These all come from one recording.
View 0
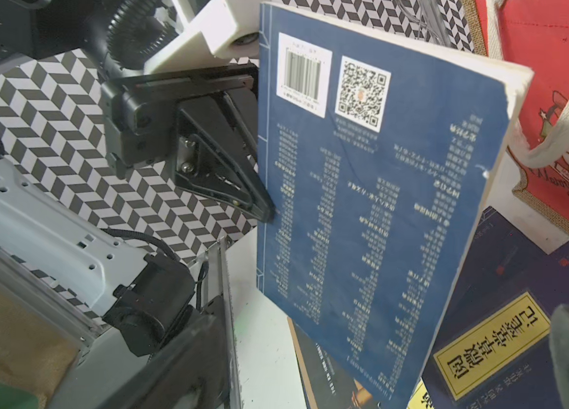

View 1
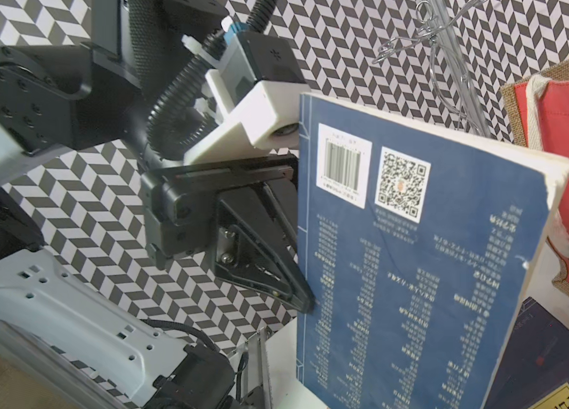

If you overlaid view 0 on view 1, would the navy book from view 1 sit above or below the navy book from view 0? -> below
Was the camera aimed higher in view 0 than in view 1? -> no
